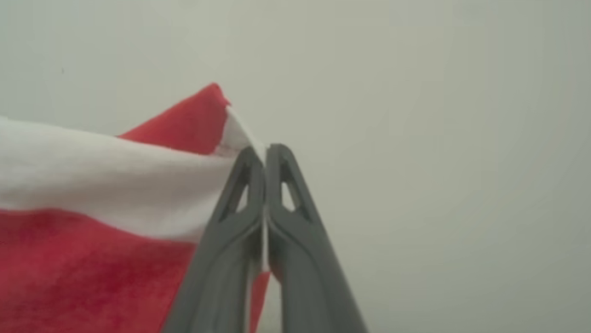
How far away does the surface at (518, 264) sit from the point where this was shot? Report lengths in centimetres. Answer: 61.0cm
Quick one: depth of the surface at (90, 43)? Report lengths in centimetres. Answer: 59.3cm
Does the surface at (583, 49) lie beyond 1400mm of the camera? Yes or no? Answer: no
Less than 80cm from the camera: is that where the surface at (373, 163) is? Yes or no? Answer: yes
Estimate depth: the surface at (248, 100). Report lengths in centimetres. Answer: 59.3cm
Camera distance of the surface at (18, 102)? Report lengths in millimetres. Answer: 617mm
